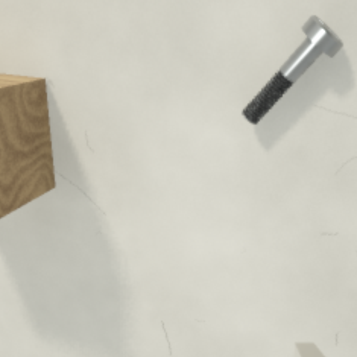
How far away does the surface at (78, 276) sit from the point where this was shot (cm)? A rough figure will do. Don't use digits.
Twenty-five centimetres
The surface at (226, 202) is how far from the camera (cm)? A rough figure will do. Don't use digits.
Twenty-one centimetres
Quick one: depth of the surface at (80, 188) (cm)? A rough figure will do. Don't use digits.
Twenty-three centimetres
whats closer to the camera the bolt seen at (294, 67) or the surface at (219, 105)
The bolt seen at (294, 67)
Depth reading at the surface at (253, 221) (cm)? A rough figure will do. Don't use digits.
Twenty-one centimetres
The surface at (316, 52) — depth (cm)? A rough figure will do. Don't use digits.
Seventeen centimetres
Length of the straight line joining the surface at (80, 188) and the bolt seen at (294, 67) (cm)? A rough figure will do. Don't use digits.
Twelve centimetres
